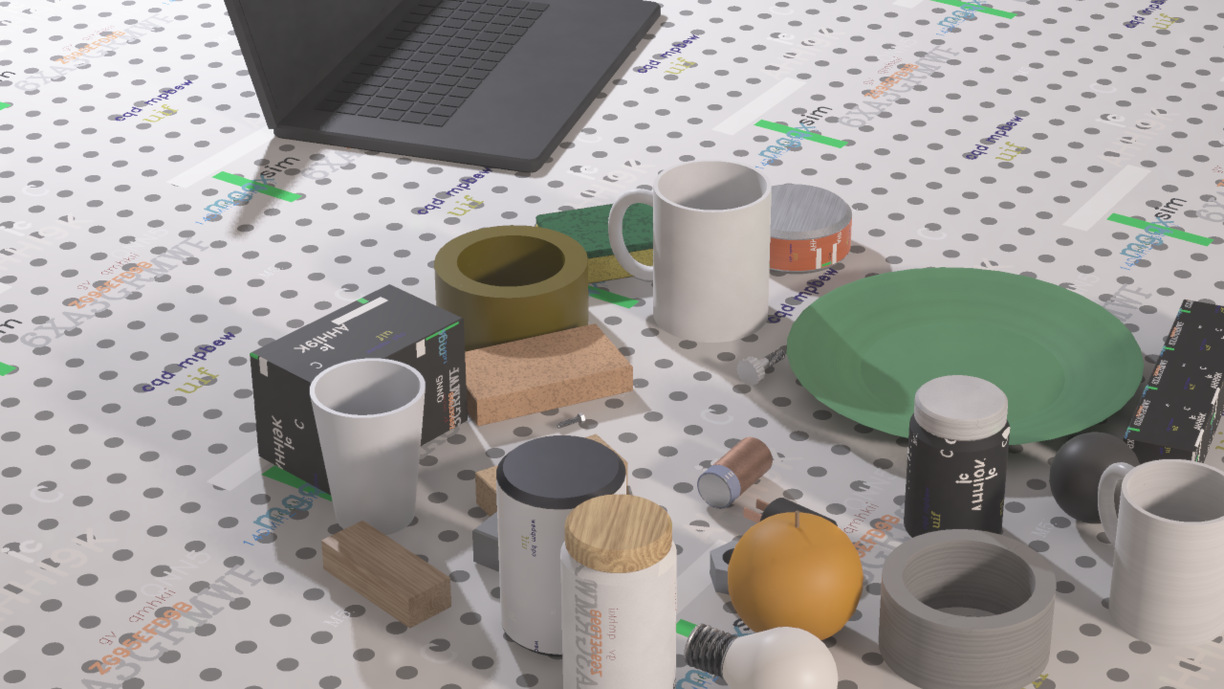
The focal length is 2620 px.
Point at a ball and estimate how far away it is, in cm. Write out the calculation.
Pixel: (1085, 473)
Endpoints: (1063, 510), (1112, 436)
Apparent size = sqrt((1112 - 1063)^2 + (510 - 436)^2) = 89 px
Real size: about 5.5 cm
Depth = focal length * real size / apparent size = 2620 * 5.5 / 89 = 161.9 cm
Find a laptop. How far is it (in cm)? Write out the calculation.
Pixel: (435, 72)
Endpoints: (253, 86), (603, 86)
Apparent size = 603 - 253 = 350 px
Real size: about 29.1 cm
Depth = focal length * real size / apparent size = 2620 * 29.1 / 350 = 217.8 cm
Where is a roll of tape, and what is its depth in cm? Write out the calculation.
Pixel: (972, 584)
Endpoints: (880, 609), (1053, 609)
Apparent size = 1053 - 880 = 173 px
Real size: about 9.7 cm
Depth = focal length * real size / apparent size = 2620 * 9.7 / 173 = 146.9 cm
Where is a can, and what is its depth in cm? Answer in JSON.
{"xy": [807, 229], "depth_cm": 190.1}
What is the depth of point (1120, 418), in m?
1.739
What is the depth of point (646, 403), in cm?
176.0
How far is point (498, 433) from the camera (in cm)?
172.8
